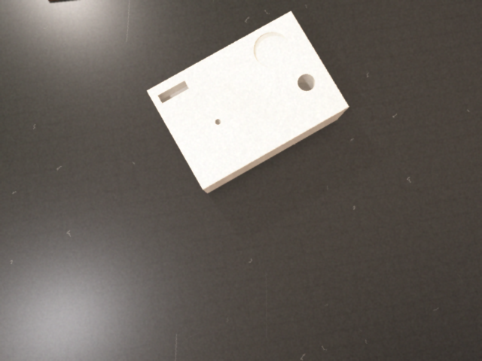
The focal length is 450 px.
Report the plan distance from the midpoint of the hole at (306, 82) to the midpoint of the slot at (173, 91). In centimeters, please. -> 10.2cm
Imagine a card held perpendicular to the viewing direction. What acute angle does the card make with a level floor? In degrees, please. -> 5°
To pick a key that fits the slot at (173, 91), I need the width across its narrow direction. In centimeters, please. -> 0.7cm
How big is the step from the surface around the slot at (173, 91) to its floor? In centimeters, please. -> 1.5cm
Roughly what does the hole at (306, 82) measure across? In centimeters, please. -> 1.4cm
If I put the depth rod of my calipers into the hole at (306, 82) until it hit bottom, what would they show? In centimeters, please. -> 2.3cm
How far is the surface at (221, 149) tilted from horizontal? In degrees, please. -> 0°
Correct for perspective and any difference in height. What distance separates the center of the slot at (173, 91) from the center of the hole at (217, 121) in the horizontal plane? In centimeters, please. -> 4.1cm
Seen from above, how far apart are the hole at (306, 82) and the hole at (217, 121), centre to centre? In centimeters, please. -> 7.4cm
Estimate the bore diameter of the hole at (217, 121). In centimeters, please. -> 0.5cm
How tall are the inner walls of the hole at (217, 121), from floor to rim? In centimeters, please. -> 0.6cm
